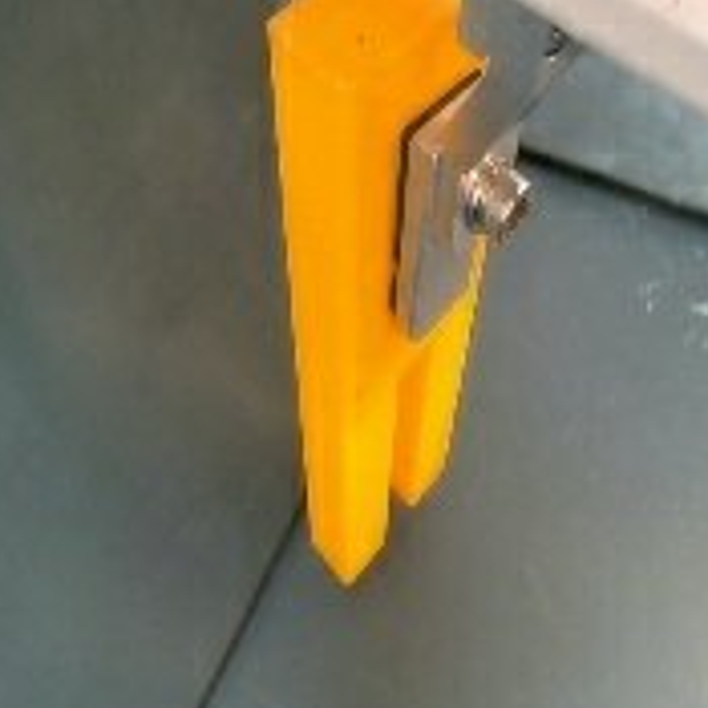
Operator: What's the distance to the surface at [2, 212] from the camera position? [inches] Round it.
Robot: The distance between the camera and the surface at [2, 212] comes out to 8 inches.
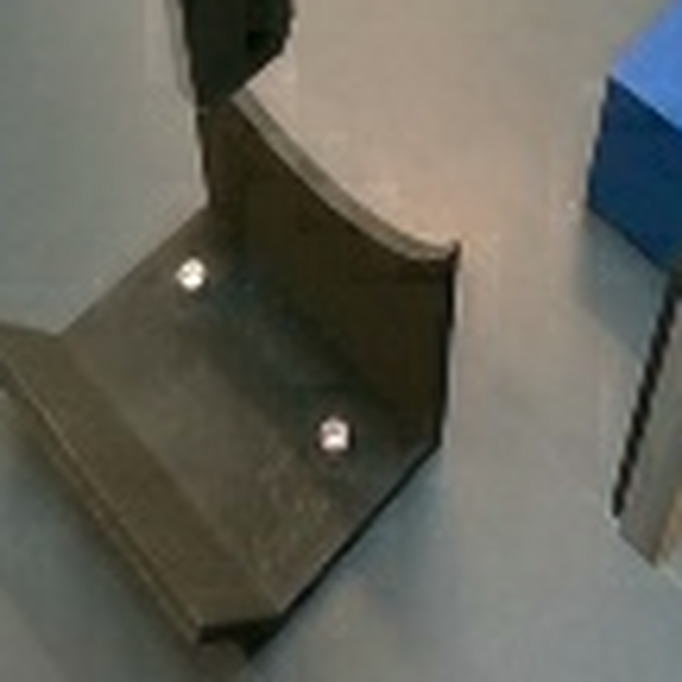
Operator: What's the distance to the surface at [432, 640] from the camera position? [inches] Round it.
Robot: The distance between the camera and the surface at [432, 640] comes out to 12 inches.
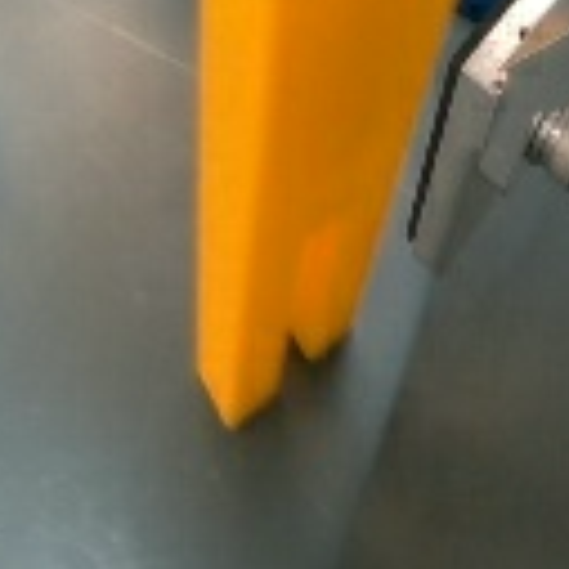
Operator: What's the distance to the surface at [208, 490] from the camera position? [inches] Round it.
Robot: The distance between the camera and the surface at [208, 490] comes out to 9 inches.
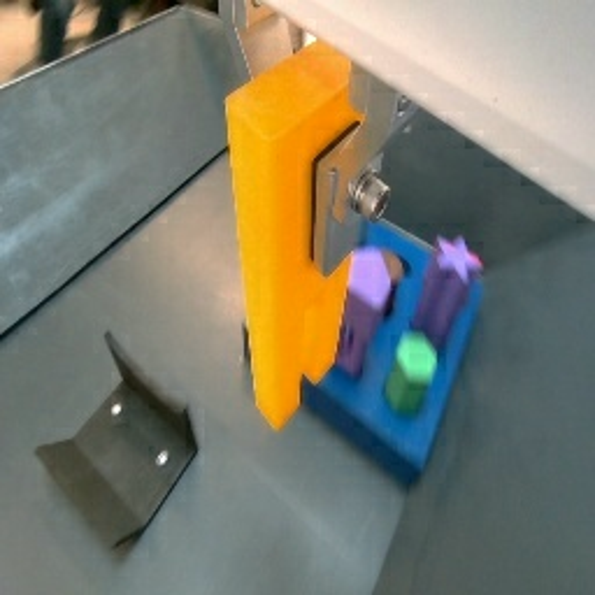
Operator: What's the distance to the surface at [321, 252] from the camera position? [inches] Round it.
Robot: The distance between the camera and the surface at [321, 252] comes out to 6 inches.
